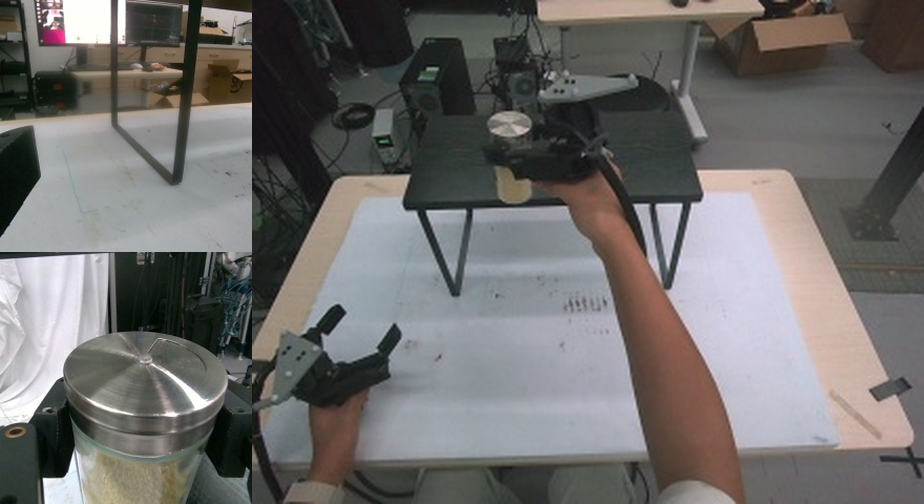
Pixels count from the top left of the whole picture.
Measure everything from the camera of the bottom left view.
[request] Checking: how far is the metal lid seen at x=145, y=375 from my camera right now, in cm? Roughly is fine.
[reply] 7 centimeters.
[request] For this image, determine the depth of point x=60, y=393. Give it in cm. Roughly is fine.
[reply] 9 centimeters.
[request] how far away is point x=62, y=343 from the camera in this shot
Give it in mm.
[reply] 1668 millimeters.
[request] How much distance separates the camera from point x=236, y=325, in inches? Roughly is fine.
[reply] 84 inches.
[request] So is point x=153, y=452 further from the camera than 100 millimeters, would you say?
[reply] No.
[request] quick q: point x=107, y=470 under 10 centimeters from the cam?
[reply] Yes.
